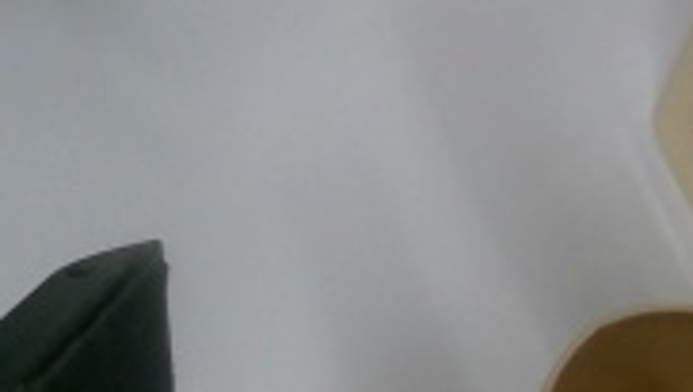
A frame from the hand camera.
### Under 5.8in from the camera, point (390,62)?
no

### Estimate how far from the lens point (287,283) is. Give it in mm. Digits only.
277

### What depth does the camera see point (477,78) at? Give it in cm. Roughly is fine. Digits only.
31

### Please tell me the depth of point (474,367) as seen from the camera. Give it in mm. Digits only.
262

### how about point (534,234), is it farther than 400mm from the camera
no

